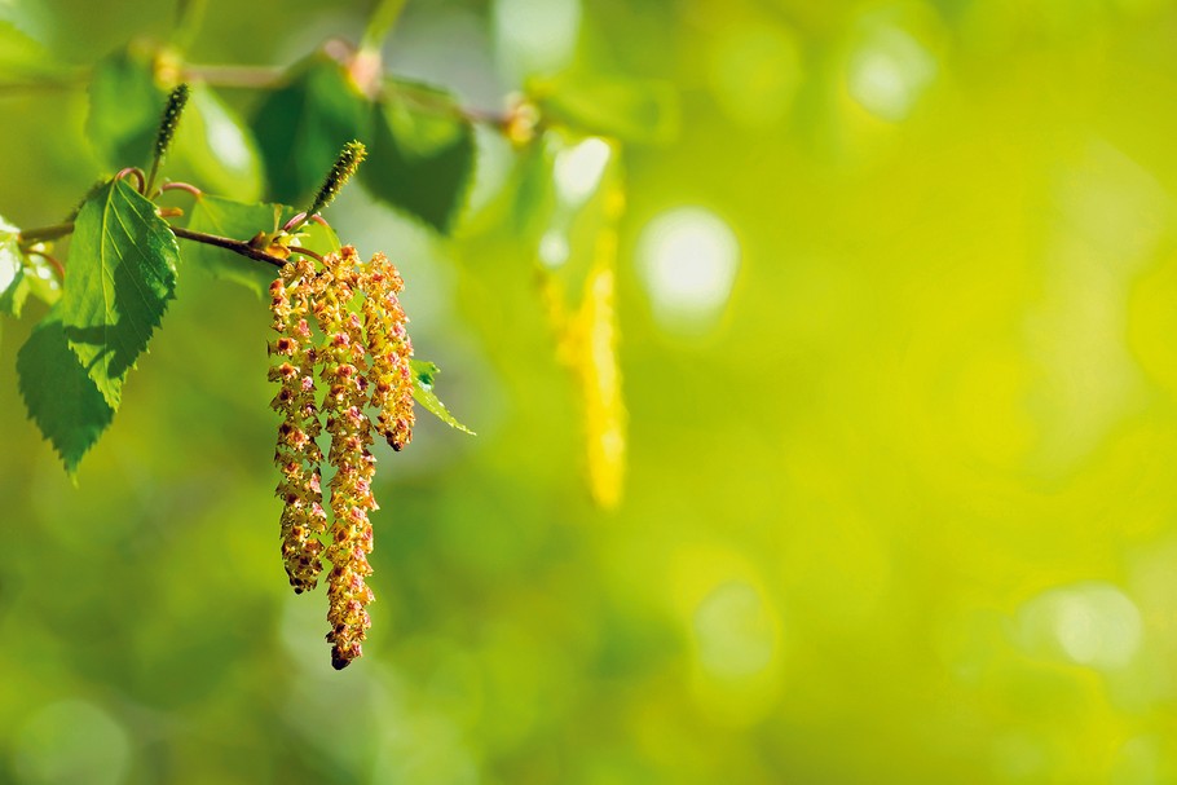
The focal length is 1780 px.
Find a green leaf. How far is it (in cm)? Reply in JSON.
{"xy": [118, 283], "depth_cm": 23.2}
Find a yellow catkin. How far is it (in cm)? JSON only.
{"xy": [343, 405], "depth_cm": 22.1}
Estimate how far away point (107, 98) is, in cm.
30.9
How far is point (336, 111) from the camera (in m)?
0.319
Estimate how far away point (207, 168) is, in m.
0.310
